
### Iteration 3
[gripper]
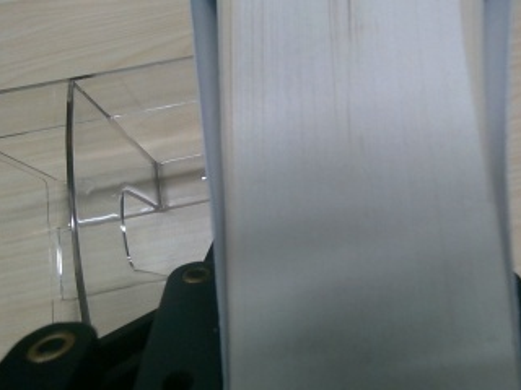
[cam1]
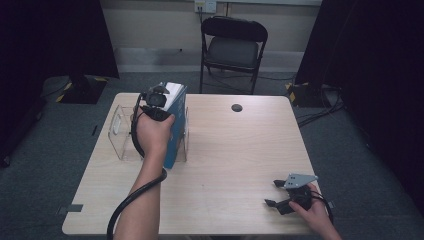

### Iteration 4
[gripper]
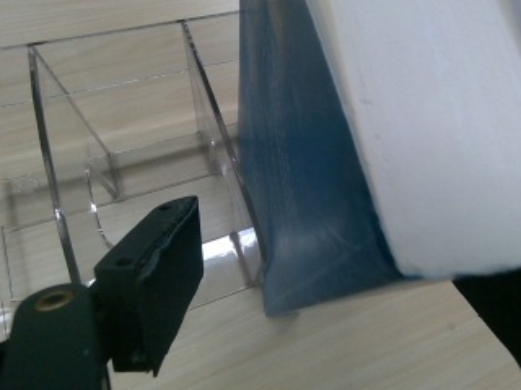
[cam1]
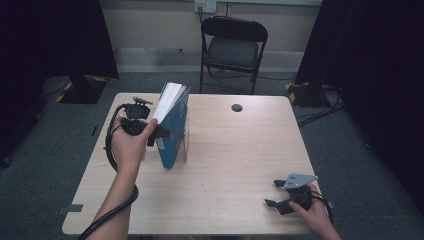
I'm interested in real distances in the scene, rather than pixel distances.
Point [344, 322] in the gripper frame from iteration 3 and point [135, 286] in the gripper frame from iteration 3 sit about 257 mm from each other.
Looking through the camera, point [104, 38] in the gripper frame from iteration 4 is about 197 mm away.
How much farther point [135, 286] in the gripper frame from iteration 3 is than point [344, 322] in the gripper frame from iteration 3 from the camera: 226 mm.
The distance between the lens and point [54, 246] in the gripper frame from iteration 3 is 296 mm.
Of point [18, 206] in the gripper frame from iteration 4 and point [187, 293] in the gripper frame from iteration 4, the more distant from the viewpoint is point [18, 206] in the gripper frame from iteration 4.
